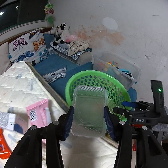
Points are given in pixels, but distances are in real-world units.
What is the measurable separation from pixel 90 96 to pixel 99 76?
0.29 metres

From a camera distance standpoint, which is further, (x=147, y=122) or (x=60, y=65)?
(x=60, y=65)

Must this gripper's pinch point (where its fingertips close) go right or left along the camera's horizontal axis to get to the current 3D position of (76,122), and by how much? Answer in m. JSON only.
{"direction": "left", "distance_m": 0.018}

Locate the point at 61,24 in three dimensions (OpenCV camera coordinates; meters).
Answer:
(-0.347, -0.897, 0.910)

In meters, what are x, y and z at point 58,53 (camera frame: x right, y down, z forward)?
(-0.395, -0.477, 1.139)

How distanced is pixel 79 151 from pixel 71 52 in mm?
946

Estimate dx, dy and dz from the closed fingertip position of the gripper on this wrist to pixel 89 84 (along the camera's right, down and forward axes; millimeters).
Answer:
(24, -37, 293)

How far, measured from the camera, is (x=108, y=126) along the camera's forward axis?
0.277 feet

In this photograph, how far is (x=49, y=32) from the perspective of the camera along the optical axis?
1007 mm

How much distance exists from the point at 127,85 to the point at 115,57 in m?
0.39

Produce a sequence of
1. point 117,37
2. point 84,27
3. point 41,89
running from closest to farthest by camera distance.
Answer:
point 41,89, point 117,37, point 84,27

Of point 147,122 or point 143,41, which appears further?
point 143,41

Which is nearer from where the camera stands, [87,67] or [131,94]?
[131,94]

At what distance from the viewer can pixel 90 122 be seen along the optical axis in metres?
0.10

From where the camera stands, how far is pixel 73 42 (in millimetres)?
943

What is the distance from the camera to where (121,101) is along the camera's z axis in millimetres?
340

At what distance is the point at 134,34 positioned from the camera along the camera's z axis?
1.857 ft

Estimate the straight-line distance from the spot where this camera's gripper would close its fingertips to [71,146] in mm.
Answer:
121

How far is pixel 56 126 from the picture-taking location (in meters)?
0.07

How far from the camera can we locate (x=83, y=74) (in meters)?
0.36

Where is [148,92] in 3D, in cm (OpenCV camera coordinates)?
(76.5, 9.4, 71.9)

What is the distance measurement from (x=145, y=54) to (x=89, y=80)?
26.76 inches

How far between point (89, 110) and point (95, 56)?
26.41 inches

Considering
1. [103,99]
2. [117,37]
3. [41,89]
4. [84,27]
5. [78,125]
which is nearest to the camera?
[78,125]

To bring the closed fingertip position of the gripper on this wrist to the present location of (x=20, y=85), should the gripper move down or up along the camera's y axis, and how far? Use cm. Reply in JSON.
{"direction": "up", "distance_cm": 4.1}

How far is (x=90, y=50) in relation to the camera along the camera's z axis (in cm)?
98.6

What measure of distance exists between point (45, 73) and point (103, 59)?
2.195 feet
